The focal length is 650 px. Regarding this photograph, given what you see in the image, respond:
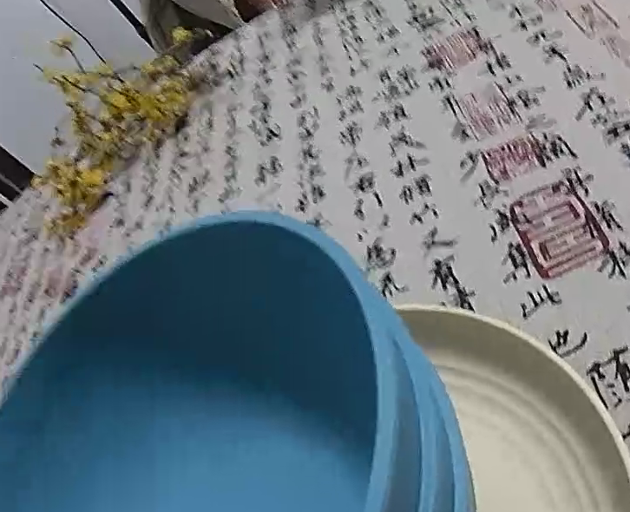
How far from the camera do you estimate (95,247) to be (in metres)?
0.583

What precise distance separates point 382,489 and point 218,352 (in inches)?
3.81

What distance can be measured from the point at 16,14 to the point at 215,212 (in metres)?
1.690

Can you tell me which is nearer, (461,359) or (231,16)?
(461,359)

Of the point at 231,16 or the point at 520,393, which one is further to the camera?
the point at 231,16

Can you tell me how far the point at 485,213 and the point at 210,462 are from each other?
0.204 m

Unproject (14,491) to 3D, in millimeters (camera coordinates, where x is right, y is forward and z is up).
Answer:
(-93, 170, -65)

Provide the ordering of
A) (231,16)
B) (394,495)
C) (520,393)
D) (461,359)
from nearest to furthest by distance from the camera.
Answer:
(394,495) → (520,393) → (461,359) → (231,16)

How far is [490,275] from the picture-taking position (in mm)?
297

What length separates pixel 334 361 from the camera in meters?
0.162

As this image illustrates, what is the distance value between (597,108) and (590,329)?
151 mm

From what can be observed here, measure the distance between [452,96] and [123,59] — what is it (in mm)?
1770

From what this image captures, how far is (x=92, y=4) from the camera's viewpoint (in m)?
1.804

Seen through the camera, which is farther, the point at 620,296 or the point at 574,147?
the point at 574,147

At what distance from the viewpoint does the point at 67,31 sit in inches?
75.99

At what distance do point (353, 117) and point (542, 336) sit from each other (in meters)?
0.255

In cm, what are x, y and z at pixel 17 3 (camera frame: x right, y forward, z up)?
(-92.8, 177.0, 83.2)

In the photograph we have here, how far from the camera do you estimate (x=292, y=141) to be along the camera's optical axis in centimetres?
49.1

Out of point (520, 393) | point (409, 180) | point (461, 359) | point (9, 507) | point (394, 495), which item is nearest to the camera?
point (394, 495)

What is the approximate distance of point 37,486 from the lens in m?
0.175

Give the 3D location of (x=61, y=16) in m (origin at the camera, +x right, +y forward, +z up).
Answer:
(-0.799, 1.839, 0.786)

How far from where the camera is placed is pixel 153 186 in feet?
1.938

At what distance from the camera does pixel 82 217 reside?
64.7cm
